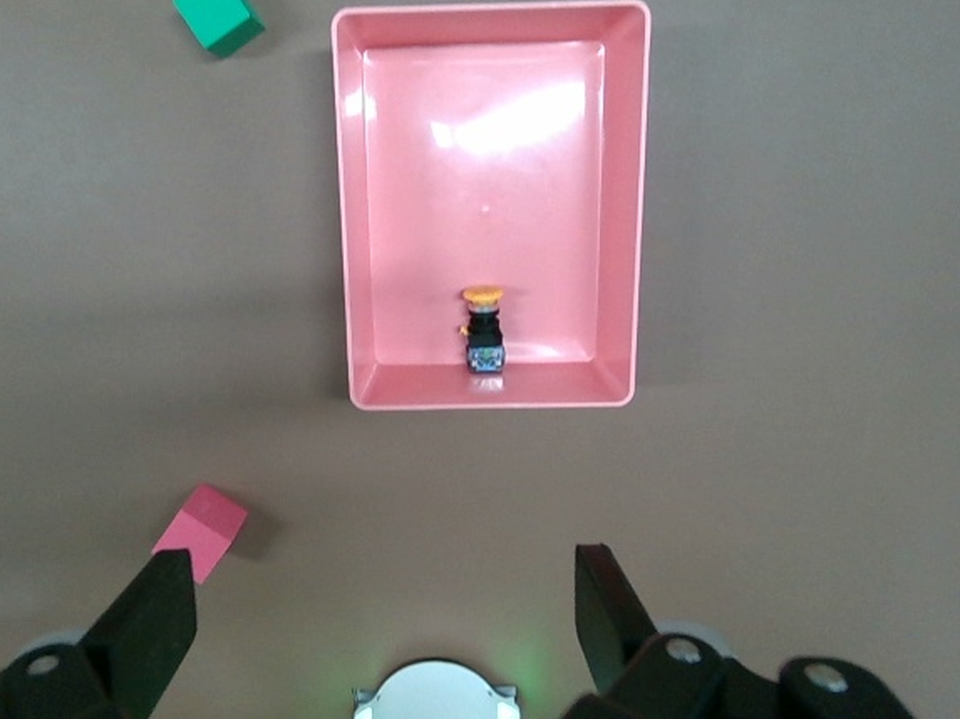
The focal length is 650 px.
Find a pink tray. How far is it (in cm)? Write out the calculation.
Pixel: (625, 217)
Edge pixels: (490, 6), (497, 408)
Size in pixels = √((497 - 490)² + (408 - 6)²) = 402 px
Real size ≈ 32.4 cm
Distance from the camera = focal length · real size / size in pixels = 650 · 32.4 / 402 = 52.4 cm
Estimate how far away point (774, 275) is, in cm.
62.0
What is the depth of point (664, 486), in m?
0.673
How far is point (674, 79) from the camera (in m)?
0.584
